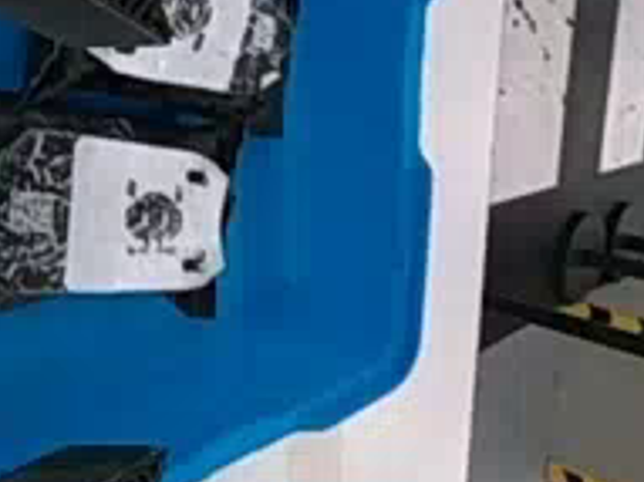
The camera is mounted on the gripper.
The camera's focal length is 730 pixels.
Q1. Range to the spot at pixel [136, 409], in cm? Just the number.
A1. 32.8

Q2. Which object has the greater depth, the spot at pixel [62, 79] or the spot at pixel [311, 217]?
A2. spot at pixel [311, 217]

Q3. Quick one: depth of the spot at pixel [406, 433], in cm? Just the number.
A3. 54.3

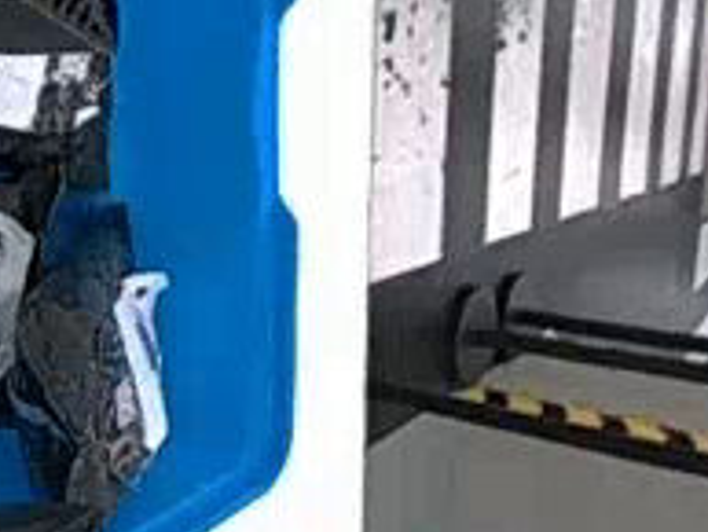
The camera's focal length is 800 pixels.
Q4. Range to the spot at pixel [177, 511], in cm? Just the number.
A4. 30.5

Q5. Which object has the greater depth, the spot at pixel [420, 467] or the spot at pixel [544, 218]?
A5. spot at pixel [544, 218]

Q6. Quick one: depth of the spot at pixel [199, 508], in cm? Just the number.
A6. 31.4

